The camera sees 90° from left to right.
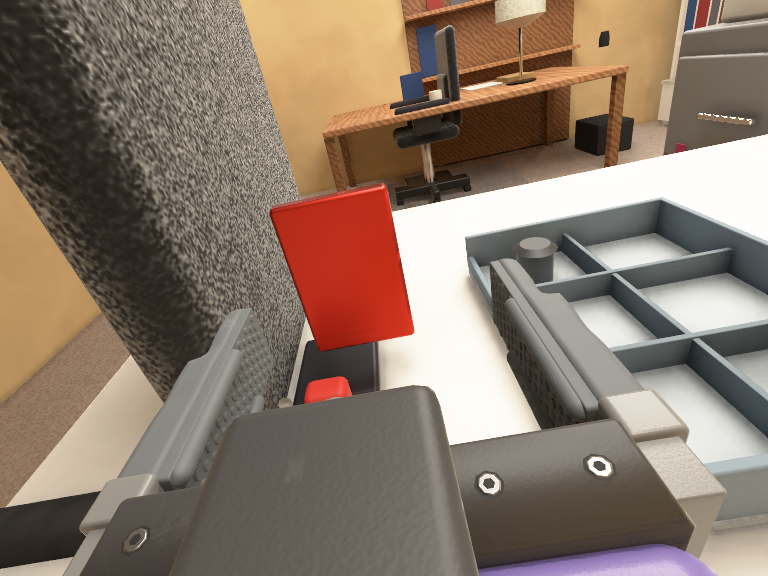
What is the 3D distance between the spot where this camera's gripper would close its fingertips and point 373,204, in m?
0.190

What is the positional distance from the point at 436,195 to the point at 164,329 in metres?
2.879

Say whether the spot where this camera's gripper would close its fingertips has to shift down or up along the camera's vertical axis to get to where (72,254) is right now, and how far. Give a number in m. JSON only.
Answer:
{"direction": "up", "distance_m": 0.031}

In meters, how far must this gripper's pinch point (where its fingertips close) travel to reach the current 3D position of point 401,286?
0.213

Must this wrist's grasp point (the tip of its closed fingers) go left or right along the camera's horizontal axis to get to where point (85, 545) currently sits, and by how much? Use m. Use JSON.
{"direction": "left", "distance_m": 0.057}

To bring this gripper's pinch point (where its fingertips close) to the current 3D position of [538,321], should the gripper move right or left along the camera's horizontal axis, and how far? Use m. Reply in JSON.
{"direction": "right", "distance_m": 0.048}

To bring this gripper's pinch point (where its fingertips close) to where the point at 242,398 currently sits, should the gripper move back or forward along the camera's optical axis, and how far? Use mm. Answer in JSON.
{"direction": "back", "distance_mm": 26}

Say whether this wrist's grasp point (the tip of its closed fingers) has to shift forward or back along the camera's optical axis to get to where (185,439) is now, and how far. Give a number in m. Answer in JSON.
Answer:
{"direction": "back", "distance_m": 0.060}

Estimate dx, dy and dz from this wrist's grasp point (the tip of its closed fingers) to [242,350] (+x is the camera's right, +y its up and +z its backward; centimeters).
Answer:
(-4.7, -1.2, 2.0)

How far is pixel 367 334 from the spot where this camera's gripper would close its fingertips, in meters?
0.241

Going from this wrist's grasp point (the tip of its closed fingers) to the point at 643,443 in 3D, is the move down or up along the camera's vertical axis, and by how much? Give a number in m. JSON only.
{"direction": "down", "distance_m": 0.020}

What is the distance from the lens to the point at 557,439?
0.220ft

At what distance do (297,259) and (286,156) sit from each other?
342 mm

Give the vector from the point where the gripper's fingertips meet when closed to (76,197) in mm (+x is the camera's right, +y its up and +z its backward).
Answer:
(-171, 62, -60)

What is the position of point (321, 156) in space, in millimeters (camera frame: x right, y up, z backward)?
(-656, 1380, -4025)

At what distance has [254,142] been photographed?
0.476m

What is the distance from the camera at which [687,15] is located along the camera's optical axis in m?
3.260

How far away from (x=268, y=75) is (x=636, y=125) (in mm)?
3766

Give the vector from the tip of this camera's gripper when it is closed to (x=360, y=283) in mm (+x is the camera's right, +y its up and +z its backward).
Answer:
(-19, 15, -208)

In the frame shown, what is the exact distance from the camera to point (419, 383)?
0.396 meters
